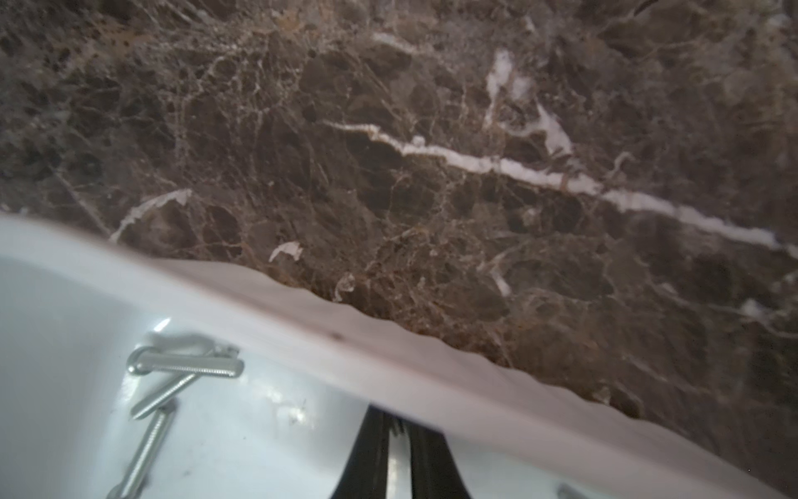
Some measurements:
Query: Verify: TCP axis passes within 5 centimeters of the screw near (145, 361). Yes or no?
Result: no
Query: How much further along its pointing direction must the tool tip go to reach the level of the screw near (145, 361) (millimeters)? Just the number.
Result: 7
